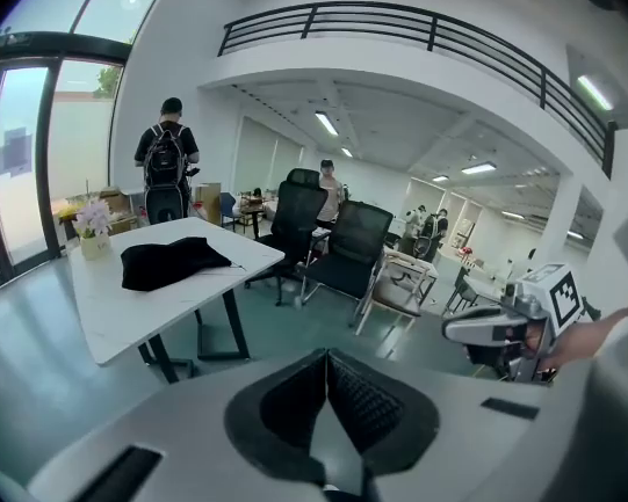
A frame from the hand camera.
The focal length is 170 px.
The photo places pixel (470, 295) at a depth of 6.3 ft.
Pixel (470, 295) lies at a distance from pixel (289, 217) of about 8.7 ft.
Given pixel (336, 271) and pixel (289, 217), the farther one from the lens is pixel (289, 217).
